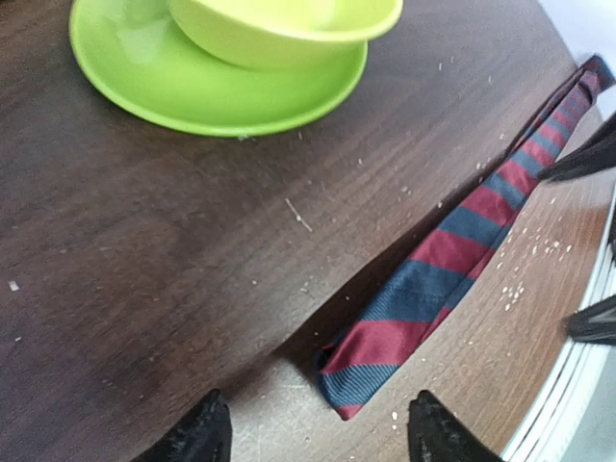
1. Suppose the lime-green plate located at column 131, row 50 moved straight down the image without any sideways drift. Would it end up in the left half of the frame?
yes
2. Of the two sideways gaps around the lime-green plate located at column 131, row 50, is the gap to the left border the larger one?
no
